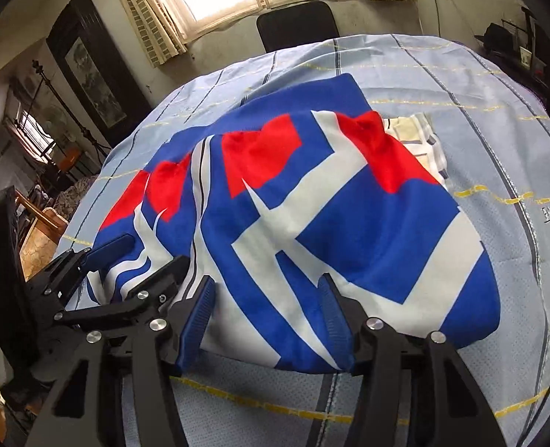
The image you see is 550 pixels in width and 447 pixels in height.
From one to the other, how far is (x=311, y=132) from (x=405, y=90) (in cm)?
20.9

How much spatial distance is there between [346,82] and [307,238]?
0.487 ft

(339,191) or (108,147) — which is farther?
(108,147)

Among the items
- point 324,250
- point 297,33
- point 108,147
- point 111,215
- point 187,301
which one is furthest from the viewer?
point 108,147

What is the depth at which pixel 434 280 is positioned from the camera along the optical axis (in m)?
0.091

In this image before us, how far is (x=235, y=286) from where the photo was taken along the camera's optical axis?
115 millimetres

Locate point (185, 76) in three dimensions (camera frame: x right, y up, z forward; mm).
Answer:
(-598, 1005, 1226)

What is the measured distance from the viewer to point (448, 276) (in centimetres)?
8.9

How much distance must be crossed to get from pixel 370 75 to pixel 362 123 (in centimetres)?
21.7

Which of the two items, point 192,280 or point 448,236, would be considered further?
point 192,280

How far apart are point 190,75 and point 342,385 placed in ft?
5.503

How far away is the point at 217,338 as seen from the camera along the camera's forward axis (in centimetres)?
10.9

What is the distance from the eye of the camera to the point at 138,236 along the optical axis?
179 millimetres

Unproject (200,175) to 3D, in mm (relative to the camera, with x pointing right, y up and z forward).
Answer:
(-54, 35, 157)

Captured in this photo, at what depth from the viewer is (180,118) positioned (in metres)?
0.408

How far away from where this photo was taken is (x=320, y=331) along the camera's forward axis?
9.5 centimetres

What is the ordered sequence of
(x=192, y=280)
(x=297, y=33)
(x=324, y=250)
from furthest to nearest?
(x=297, y=33)
(x=192, y=280)
(x=324, y=250)

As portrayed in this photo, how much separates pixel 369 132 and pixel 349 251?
0.307 ft

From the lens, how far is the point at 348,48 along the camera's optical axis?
14.61 inches

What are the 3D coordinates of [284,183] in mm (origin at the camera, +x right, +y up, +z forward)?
(5, 22, 126)

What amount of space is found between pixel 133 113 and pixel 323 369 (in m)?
1.882

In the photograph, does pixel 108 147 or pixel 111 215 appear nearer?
pixel 111 215

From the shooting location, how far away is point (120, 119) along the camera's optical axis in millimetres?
1352
